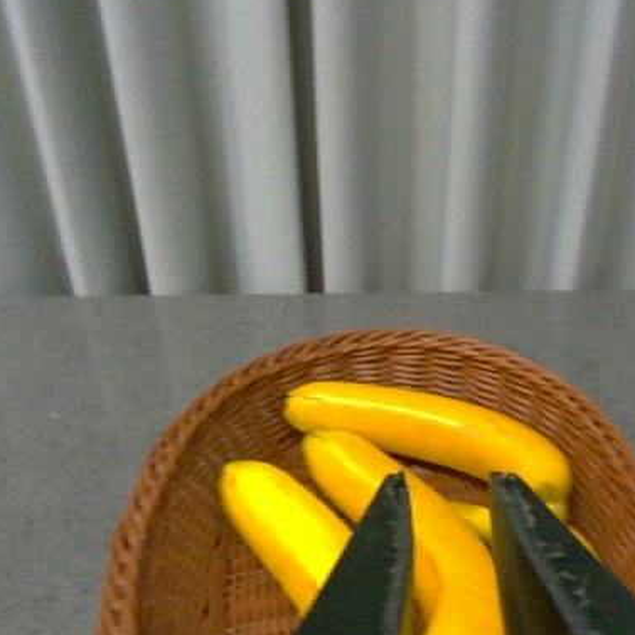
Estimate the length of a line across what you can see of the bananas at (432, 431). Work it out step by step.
Physical size ≈ 17.1 cm
Opposite edges: (299, 387), (571, 478)
Size in pixels = √((571 − 299)² + (478 − 387)²) = 287 px
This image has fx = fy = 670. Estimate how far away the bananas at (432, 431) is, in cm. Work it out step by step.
Distance from the camera = focal length × physical size ÷ size in pixels = 670 × 17.1 ÷ 287 = 39.9 cm
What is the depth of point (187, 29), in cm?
56.4
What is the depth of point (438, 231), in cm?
66.2
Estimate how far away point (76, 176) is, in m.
0.602
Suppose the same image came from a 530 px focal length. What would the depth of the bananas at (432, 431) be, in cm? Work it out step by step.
Distance from the camera = focal length × physical size ÷ size in pixels = 530 × 17.1 ÷ 287 = 31.6 cm
